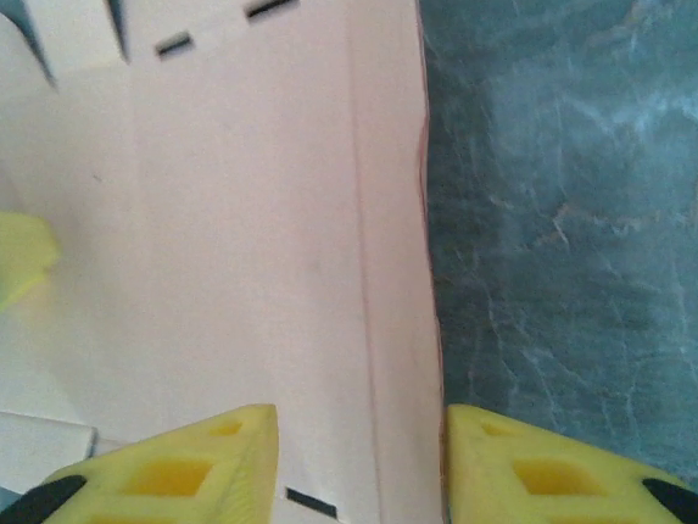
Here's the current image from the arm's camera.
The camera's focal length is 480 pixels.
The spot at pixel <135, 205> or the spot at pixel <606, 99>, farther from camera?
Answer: the spot at pixel <135, 205>
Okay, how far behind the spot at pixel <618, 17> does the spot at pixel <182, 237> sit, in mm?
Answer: about 62 millimetres
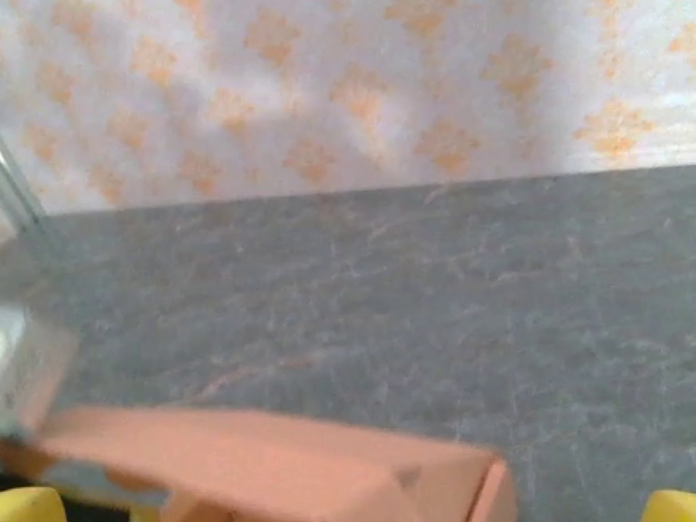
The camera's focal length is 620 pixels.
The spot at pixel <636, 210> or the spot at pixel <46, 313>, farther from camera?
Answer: the spot at pixel <46, 313>
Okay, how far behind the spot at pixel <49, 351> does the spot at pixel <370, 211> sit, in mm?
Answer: about 368 millimetres
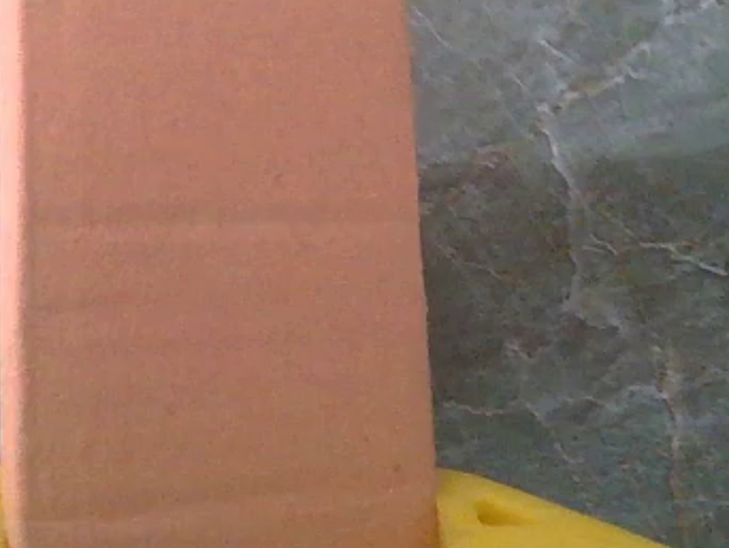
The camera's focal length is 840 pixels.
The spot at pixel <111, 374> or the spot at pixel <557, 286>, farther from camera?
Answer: the spot at pixel <557, 286>
